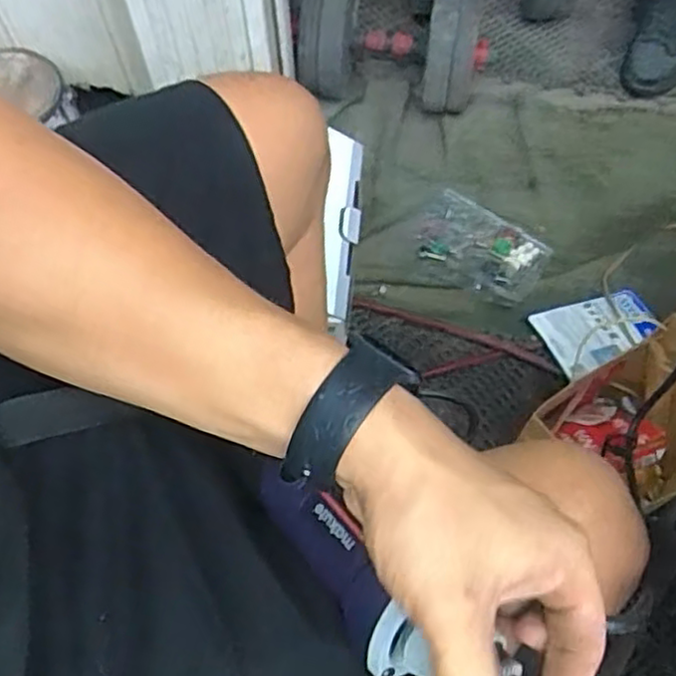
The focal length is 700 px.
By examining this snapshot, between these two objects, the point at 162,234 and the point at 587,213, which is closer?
the point at 162,234

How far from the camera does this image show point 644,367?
2.778 ft

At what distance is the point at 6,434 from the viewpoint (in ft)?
1.144

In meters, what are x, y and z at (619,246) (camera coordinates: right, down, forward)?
(0.456, -0.147, 1.130)

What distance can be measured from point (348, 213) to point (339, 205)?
0.021 m

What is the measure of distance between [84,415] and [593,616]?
0.265 metres

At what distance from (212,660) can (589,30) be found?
1364 millimetres

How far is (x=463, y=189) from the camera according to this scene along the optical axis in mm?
1147

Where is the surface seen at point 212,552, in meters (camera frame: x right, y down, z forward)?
(-0.062, 0.106, 0.343)

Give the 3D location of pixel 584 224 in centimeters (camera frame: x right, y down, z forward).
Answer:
(40.5, -18.4, 114.9)

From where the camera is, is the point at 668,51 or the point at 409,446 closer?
the point at 409,446

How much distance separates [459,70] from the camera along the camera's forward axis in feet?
3.824

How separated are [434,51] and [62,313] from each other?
1018 millimetres

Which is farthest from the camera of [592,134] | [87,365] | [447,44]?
[592,134]

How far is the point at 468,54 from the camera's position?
45.88 inches

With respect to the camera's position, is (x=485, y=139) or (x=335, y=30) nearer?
(x=335, y=30)

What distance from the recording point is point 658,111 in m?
1.288

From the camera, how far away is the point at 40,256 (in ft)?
0.925

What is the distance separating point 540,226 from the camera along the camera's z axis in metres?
1.139

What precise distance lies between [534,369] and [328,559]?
2.478ft

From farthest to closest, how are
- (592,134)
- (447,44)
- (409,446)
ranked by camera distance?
(592,134)
(447,44)
(409,446)

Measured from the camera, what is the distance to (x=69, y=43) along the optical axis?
3.445 ft

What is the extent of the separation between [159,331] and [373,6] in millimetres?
1277
